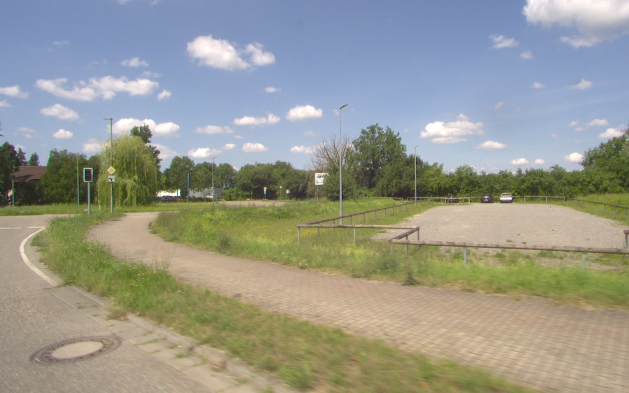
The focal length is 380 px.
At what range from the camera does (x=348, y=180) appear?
5043 centimetres

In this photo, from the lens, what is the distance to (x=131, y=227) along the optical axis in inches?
751

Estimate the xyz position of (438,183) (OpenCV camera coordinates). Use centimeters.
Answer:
(2220, -231, 6721)

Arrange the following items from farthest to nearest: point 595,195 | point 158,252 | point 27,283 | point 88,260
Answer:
point 595,195 > point 158,252 > point 88,260 > point 27,283

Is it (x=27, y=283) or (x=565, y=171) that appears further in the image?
(x=565, y=171)

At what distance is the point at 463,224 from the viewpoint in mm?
26921

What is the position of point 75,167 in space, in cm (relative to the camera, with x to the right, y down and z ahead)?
(-3889, -450, 6449)

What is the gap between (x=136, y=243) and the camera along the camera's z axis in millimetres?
13148

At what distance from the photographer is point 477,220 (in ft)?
98.4

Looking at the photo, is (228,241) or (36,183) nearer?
(228,241)

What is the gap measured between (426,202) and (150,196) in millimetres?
38813

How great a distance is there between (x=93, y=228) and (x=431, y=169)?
64332 mm

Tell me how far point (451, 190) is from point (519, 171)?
37.5 feet

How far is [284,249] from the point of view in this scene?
1052 centimetres

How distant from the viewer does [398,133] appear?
253ft

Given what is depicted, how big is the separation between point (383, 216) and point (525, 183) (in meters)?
39.7

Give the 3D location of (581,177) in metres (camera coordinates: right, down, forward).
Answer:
(42.55, -2.98, 58.73)

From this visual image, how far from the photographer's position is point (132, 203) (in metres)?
48.2

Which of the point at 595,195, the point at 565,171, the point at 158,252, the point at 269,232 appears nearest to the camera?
the point at 158,252

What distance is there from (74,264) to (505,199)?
60.9 metres

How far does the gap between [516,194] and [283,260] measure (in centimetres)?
6360

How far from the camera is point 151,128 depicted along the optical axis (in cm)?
8178

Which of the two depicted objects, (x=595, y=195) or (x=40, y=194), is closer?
(x=595, y=195)
